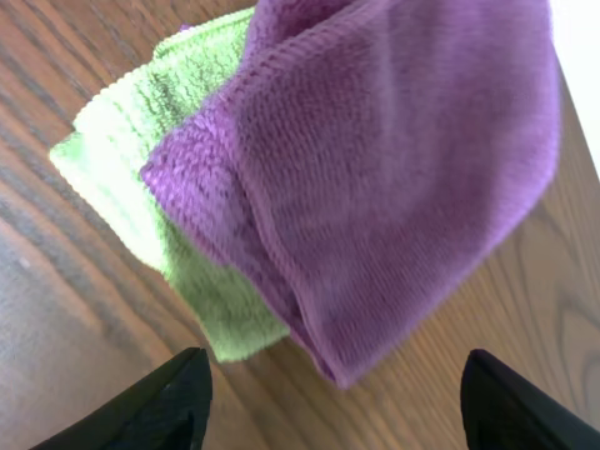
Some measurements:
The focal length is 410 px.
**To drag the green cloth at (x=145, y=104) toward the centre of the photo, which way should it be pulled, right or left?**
right

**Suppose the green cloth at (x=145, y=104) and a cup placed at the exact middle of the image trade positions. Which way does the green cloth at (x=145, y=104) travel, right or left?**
right

